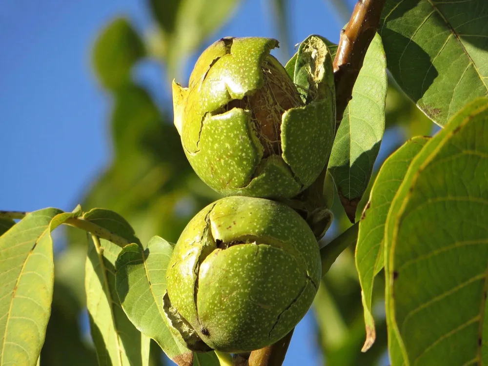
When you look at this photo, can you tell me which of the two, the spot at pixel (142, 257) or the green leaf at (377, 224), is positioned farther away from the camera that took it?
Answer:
spot at pixel (142, 257)
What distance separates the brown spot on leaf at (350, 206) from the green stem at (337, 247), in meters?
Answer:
0.020
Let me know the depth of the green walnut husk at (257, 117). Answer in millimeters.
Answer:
265
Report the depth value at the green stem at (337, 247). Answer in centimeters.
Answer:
27.3
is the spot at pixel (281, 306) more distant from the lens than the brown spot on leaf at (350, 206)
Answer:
No
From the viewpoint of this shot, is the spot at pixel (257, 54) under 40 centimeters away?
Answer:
Yes
